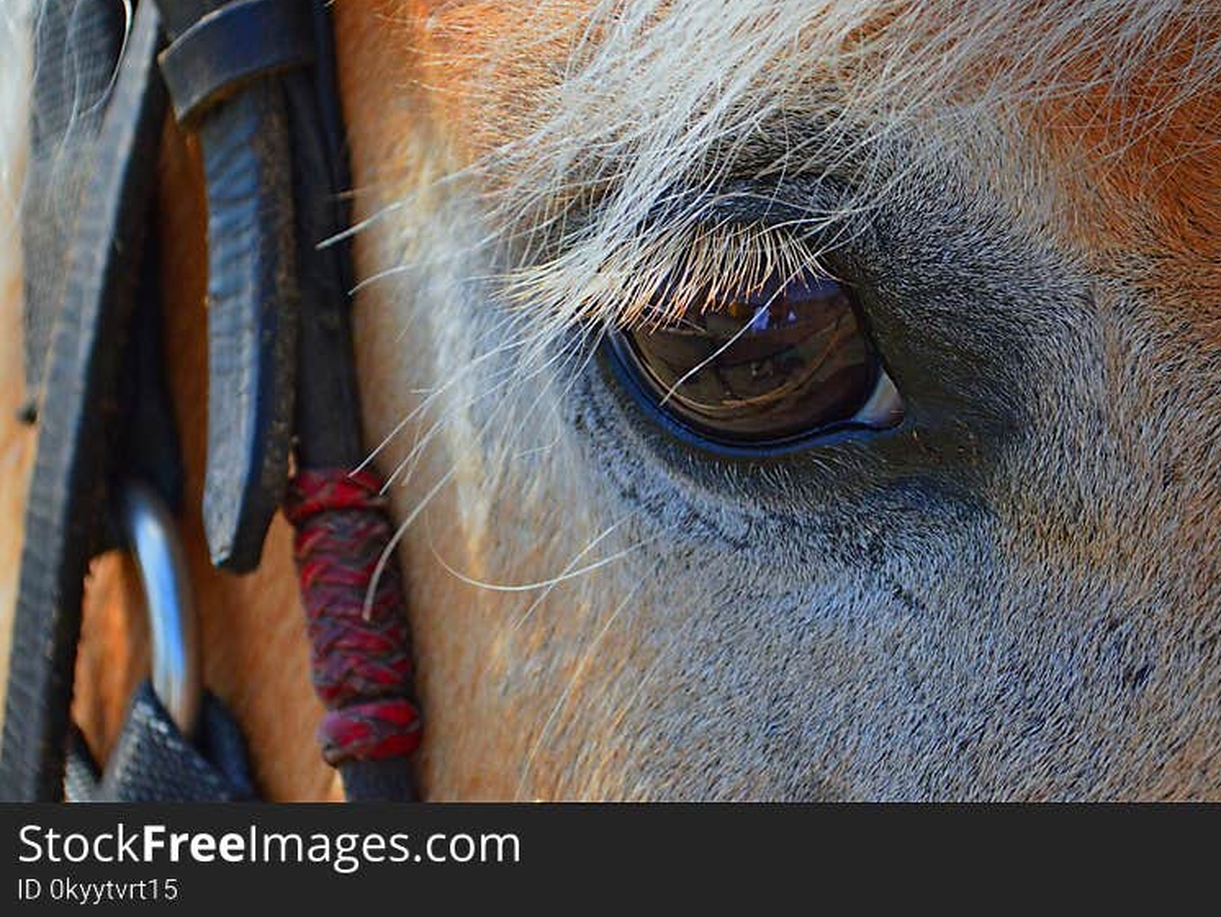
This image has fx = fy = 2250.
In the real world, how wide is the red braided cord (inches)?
0.6 inches
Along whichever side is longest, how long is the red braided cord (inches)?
1.7 inches
